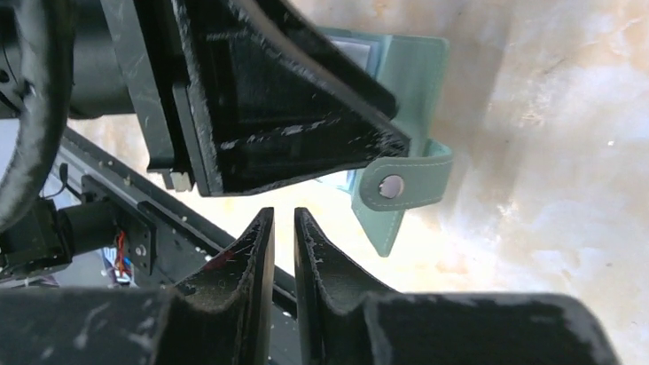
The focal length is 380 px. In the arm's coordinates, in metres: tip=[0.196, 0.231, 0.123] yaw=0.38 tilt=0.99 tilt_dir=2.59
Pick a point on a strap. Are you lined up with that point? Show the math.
Strap: pixel (402, 185)
Spot straight below the gripper: (410, 176)
Offset right in the picture: about 0.027 m (measured in the arm's xy plane; from this camera angle, the point appears left of the landing spot)
Offset up in the picture: about 0.009 m (measured in the arm's xy plane; from this camera angle, the point appears below the landing spot)
Picture right, in the arm's axes = (cos(yaw), sin(yaw)) = (cos(0.38), sin(0.38)) = (0.929, 0.371)
Picture up, in the arm's axes = (-sin(yaw), cos(yaw)) = (-0.371, 0.929)
Move = offset right * picture right + offset up * picture up = 0.027 * (0.929, 0.371) + 0.009 * (-0.371, 0.929) = (0.022, 0.018) m
Target = tip + move = (0.196, 0.231) + (0.022, 0.018) = (0.218, 0.249) m
Distance to move = sqrt(0.022^2 + 0.018^2) = 0.028 m
Lined up (within 0.02 m)? 0.028 >= 0.02, so no
